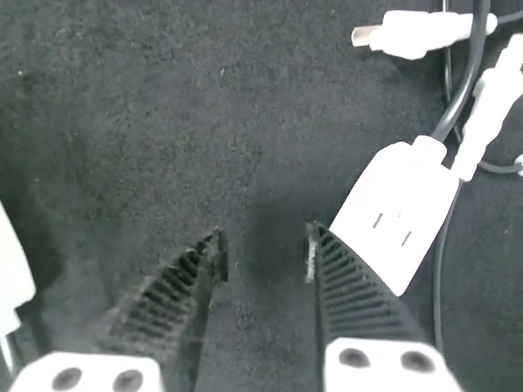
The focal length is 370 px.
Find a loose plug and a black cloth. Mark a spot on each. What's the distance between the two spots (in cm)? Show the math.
Loose plug: at (417, 33), depth ≈ 13.1 cm
Black cloth: at (122, 122), depth ≈ 14.4 cm
Gap in the image plane ≈ 11.2 cm
Depth gap = 14.4 − 13.1 = 1.3 cm
Straight-line distance = √(gap in the image plane² + depth gap²) = √(11.2² + 1.3²) = 11.3 cm
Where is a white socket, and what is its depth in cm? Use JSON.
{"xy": [400, 216], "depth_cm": 13.0}
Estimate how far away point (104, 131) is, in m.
0.143
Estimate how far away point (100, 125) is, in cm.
14.3
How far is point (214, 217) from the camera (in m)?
0.145
